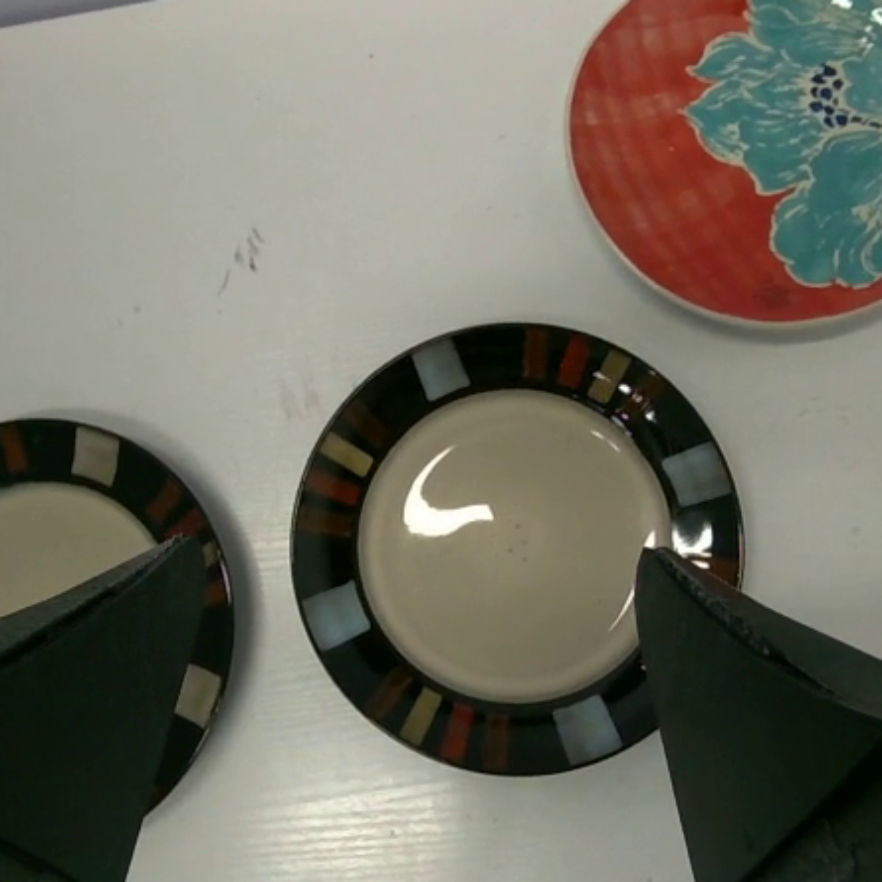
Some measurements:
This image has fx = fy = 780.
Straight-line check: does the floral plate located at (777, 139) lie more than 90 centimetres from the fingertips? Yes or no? No
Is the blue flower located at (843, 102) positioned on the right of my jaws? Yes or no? Yes
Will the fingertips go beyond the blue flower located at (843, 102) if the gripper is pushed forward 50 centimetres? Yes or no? Yes
